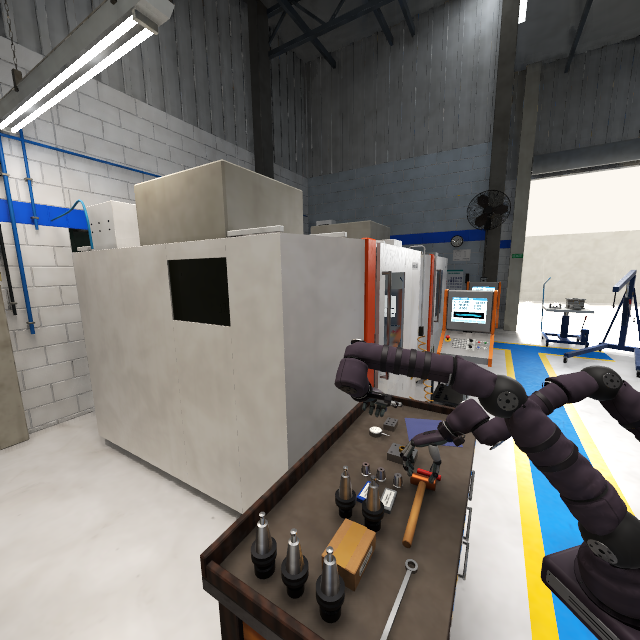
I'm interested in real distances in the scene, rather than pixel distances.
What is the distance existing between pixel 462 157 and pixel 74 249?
588.9cm

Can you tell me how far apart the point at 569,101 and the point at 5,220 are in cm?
983.3

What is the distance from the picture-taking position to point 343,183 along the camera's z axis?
251.06 inches

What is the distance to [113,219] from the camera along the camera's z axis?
2199mm

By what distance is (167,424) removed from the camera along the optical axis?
84.47 inches

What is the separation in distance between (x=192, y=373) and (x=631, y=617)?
196.6 cm

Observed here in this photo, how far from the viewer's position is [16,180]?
2766 millimetres

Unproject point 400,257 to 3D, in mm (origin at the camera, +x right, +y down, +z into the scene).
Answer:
(611, -474, 2257)

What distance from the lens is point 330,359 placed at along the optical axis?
169.5 cm

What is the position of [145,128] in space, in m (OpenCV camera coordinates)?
(-2.175, -2.387, 3.708)

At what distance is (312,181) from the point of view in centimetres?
674.4

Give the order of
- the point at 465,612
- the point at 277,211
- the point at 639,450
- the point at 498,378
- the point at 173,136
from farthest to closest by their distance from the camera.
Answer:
the point at 173,136 > the point at 639,450 > the point at 277,211 > the point at 465,612 > the point at 498,378

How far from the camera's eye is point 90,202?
3.27m

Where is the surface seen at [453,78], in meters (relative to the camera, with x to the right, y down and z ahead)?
(2.300, -4.161, 5.127)

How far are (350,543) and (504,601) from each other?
4.280 ft

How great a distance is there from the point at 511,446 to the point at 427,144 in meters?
5.17

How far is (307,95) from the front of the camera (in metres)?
6.54

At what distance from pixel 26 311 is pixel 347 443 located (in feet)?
11.25

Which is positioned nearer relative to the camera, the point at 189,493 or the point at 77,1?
the point at 189,493

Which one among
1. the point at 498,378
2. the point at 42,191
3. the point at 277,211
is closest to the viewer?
the point at 498,378

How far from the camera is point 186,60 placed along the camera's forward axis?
4.15 m

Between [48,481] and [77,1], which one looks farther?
[77,1]

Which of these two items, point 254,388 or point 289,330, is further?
point 254,388
